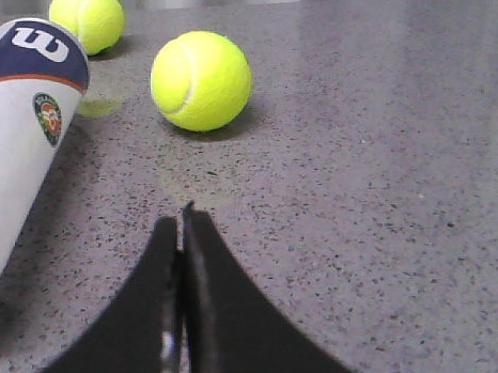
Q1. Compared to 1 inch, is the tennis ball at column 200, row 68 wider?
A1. Yes

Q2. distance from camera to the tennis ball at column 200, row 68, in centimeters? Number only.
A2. 31.5

